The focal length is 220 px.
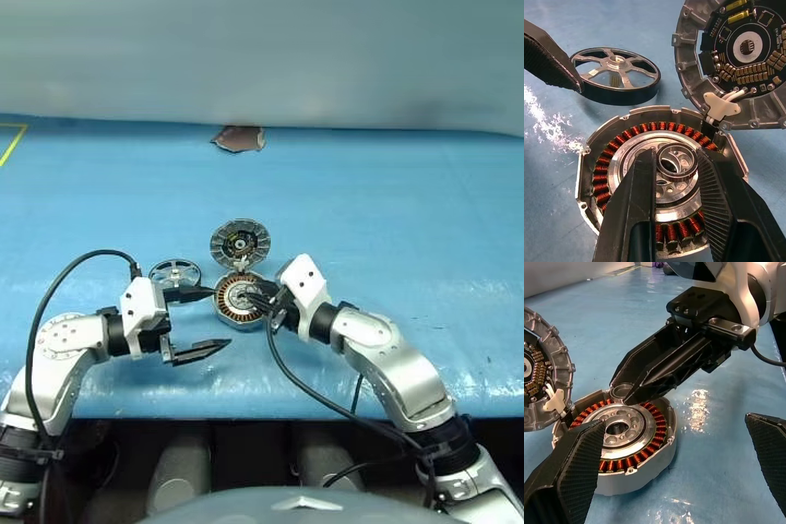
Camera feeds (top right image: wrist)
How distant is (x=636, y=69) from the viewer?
0.208 metres

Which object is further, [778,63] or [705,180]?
[778,63]

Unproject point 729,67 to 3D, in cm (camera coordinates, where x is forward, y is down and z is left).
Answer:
(13.0, -3.8, -4.5)

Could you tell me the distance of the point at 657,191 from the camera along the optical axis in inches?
4.72

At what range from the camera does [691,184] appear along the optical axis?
0.397 feet

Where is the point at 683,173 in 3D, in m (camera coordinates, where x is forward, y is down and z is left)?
(0.123, 0.024, -0.016)

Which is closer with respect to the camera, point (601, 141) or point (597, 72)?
point (601, 141)

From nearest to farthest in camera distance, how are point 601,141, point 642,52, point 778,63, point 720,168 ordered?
point 720,168, point 778,63, point 601,141, point 642,52

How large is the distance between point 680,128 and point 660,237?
0.237 feet

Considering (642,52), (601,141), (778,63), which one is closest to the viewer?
(778,63)

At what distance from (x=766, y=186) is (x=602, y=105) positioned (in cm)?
15.7

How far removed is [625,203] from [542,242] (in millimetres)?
102

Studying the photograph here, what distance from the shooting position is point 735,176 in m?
0.077

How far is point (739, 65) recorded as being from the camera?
127mm

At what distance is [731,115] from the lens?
13.5 cm

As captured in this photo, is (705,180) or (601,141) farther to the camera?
(601,141)

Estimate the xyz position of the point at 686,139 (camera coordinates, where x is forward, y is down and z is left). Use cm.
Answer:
(14.3, 0.6, -2.0)

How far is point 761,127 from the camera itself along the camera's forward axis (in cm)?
12.4

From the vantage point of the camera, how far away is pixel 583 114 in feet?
0.667

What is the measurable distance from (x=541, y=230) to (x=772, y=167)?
0.166 m

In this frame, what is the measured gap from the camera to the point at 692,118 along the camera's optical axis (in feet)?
0.500

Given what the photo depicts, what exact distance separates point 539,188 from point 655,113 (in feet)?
0.329

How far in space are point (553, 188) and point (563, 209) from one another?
0.019m
